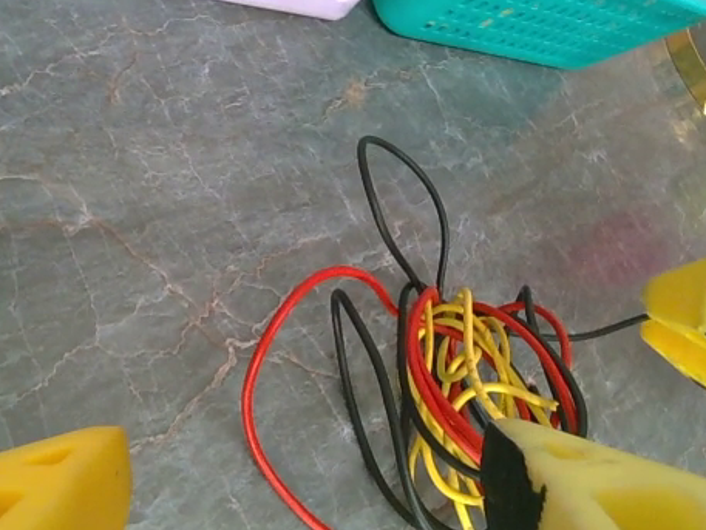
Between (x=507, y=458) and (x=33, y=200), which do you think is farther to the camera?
(x=33, y=200)

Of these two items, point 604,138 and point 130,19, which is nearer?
point 130,19

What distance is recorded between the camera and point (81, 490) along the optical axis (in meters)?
0.075

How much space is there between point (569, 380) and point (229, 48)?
0.193 meters

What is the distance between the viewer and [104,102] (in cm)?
21.5

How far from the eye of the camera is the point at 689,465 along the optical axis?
346 mm

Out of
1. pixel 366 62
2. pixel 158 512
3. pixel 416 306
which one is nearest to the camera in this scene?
pixel 158 512

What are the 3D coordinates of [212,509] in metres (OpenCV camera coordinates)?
(-0.043, 0.075, 0.187)

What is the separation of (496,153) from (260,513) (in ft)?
0.789

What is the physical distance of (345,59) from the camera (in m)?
0.306

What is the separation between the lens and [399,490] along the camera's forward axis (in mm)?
230

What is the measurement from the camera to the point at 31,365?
170 millimetres

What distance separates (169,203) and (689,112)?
516 mm

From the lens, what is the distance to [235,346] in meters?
0.212

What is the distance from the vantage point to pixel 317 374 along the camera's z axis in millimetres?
228

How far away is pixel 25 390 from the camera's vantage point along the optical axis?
16.7 centimetres

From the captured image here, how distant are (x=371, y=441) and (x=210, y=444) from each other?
6.4cm

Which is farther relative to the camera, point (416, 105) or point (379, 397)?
point (416, 105)

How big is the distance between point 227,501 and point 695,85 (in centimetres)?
57.8

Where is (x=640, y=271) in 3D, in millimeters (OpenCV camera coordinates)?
(179, 3, 397)

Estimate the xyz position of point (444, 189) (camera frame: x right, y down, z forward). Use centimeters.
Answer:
(4.6, -3.9, 31.3)

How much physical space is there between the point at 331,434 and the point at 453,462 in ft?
0.143

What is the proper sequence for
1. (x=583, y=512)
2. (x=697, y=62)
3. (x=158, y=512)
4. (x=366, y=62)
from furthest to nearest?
1. (x=697, y=62)
2. (x=366, y=62)
3. (x=158, y=512)
4. (x=583, y=512)
